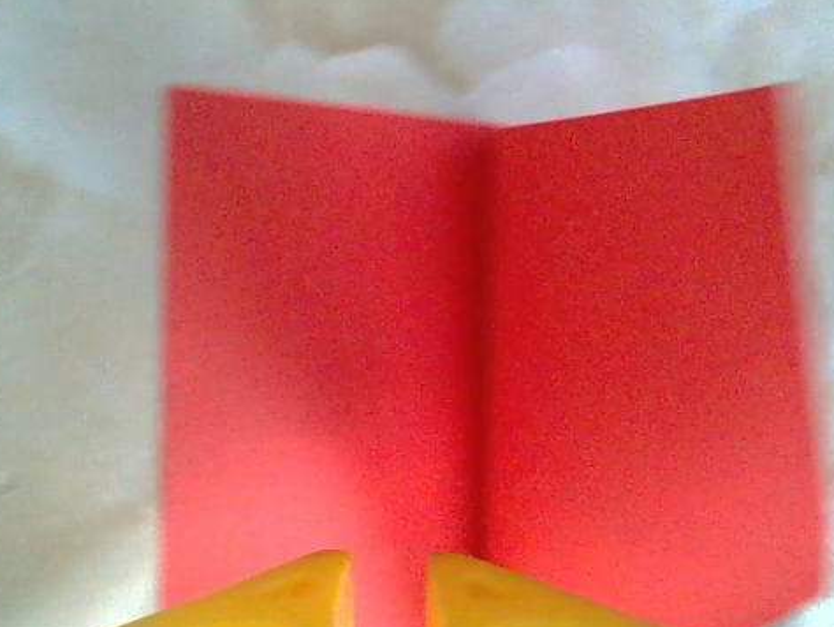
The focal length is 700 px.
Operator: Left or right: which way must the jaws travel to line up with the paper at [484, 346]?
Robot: right
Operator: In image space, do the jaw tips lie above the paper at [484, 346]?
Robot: no
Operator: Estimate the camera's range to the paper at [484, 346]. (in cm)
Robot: 13.1
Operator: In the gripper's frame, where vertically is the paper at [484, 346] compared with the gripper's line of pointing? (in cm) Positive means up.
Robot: 1.2
